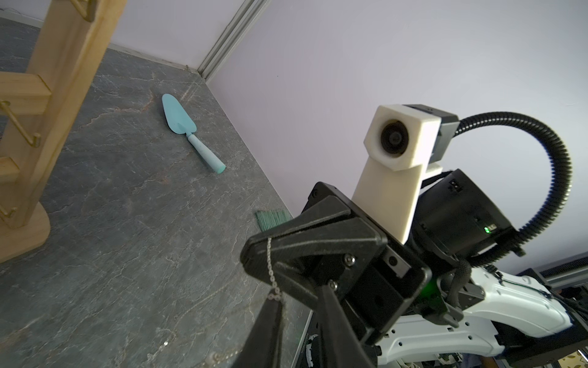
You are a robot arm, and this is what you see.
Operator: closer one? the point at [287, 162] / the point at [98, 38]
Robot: The point at [98, 38]
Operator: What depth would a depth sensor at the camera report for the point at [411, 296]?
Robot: 11.2 cm
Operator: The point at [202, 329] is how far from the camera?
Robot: 30.4 cm
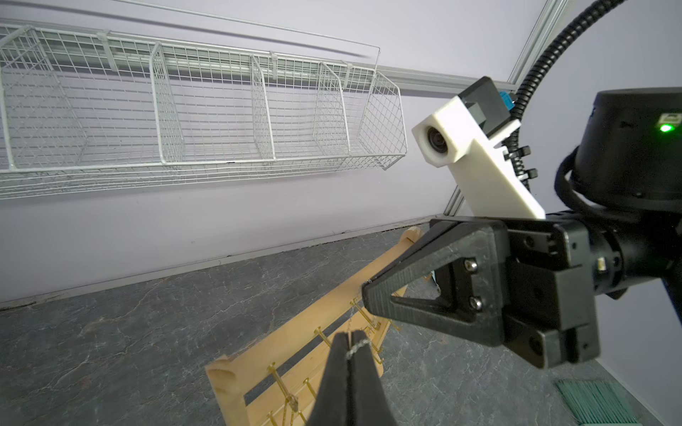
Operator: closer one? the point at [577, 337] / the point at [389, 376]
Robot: The point at [577, 337]
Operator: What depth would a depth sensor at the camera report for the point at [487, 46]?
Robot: 54.5 cm
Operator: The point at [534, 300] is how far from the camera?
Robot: 11.9 cm
